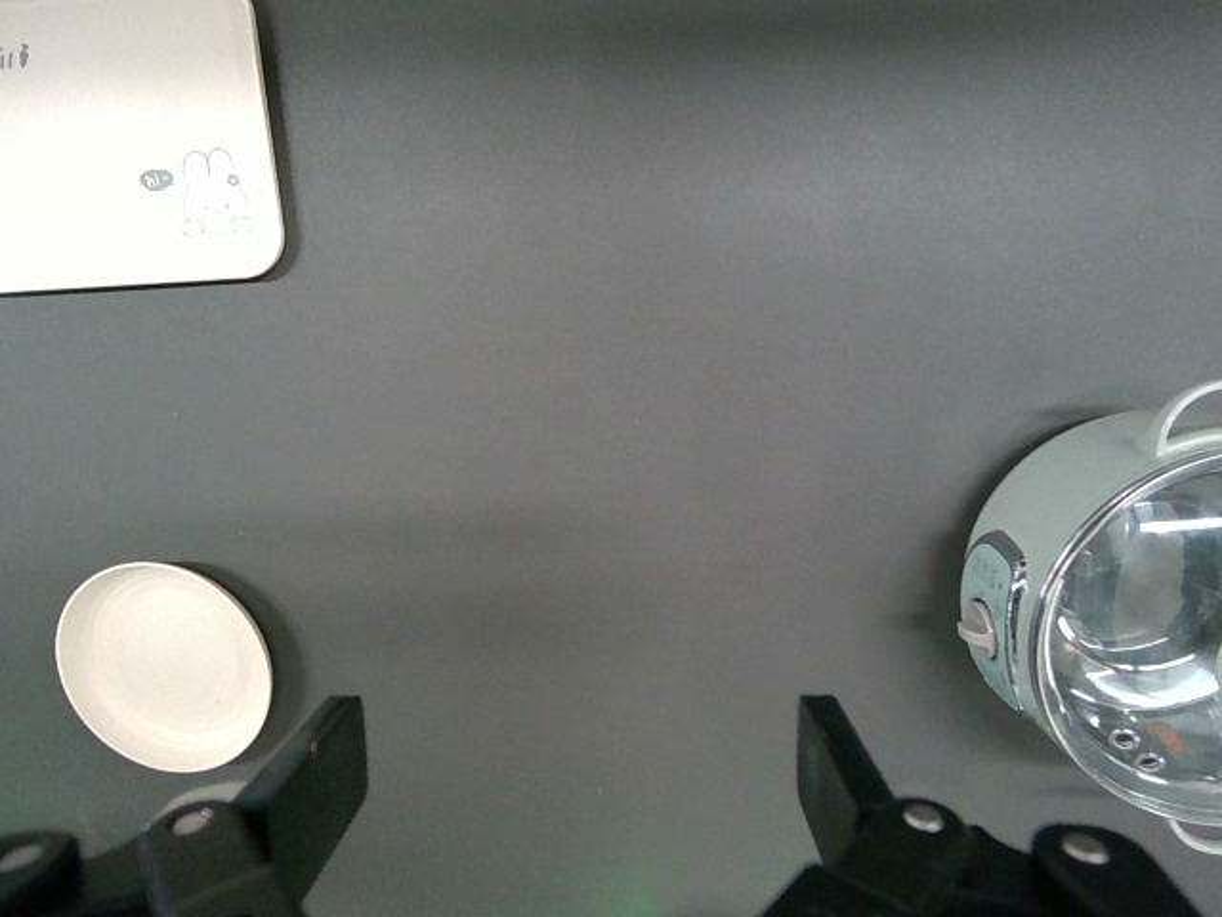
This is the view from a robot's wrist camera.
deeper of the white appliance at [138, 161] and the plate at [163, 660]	plate
